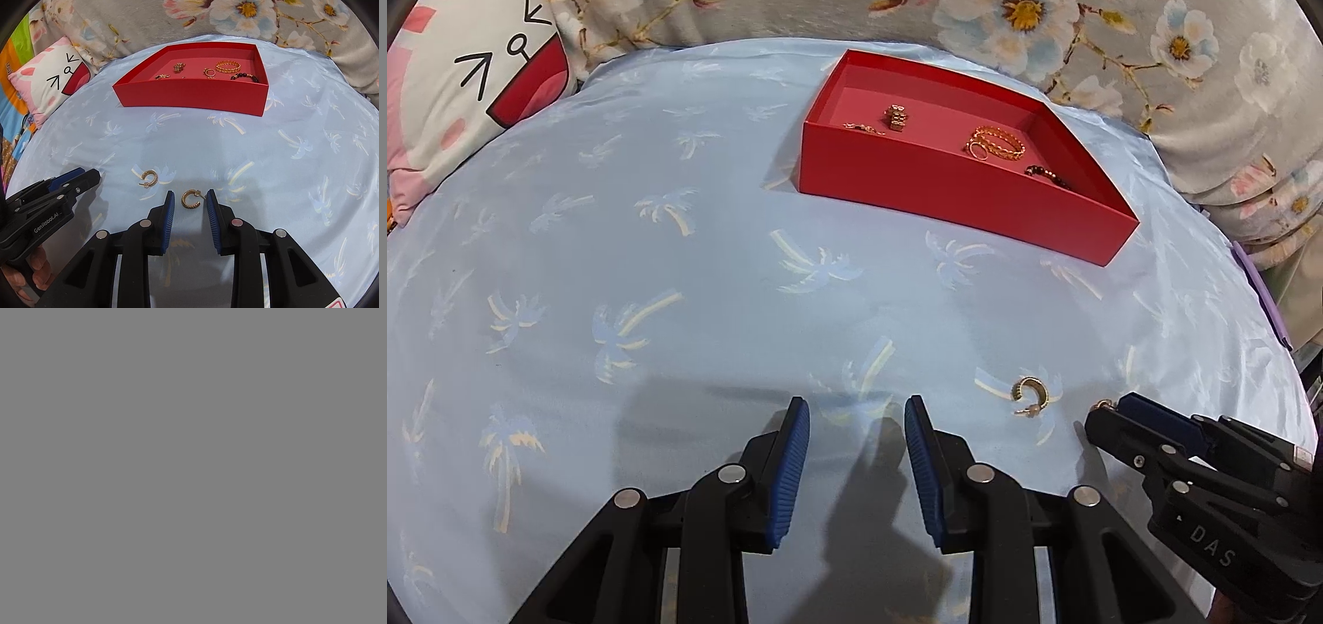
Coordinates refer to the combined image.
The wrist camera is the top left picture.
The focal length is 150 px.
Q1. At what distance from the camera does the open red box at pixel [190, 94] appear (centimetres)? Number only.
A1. 18.7

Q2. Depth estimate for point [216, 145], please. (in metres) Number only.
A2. 0.161

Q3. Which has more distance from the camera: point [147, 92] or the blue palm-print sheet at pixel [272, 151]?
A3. point [147, 92]

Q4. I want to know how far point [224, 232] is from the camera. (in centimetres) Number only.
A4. 7.3

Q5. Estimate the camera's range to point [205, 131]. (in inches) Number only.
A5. 6.9

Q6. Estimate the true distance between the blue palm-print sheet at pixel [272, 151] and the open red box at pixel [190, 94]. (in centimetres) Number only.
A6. 12.9

